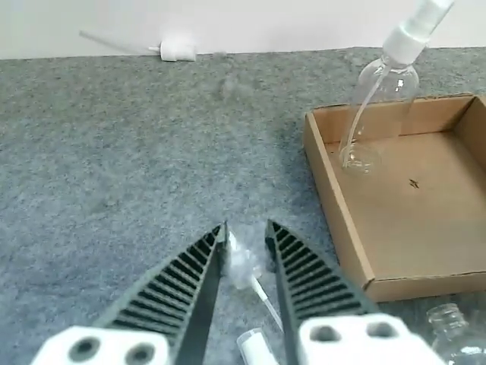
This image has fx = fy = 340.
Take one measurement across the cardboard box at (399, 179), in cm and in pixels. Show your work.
Actual size ≈ 13.7 cm
Edge pixels: (393, 102), (410, 297)
Size in the image = √((410 - 393)² + (297 - 102)²) = 196 px
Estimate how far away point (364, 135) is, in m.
0.29
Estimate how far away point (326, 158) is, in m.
0.26
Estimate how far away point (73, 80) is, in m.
0.39
